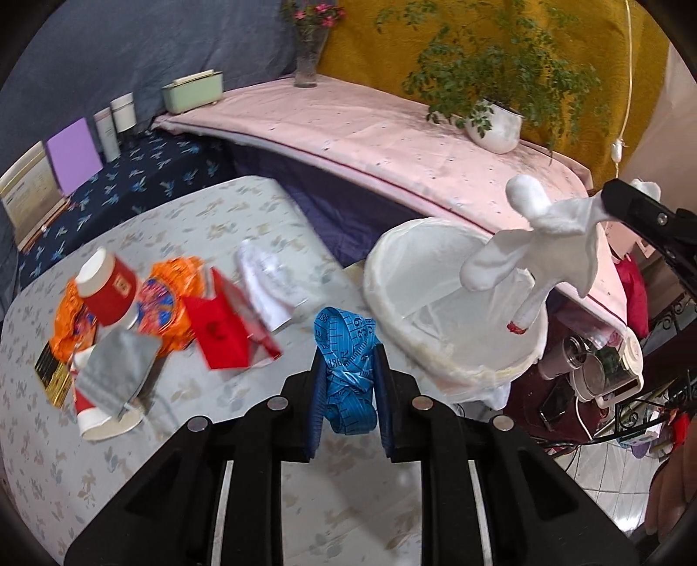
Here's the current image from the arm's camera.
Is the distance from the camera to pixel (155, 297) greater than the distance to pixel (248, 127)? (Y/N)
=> N
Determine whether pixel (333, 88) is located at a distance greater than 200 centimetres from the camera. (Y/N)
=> N
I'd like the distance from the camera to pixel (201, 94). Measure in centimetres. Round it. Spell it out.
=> sixty centimetres
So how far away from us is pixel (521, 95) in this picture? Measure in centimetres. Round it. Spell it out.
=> fifty centimetres
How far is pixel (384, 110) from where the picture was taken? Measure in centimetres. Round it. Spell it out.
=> sixty-seven centimetres
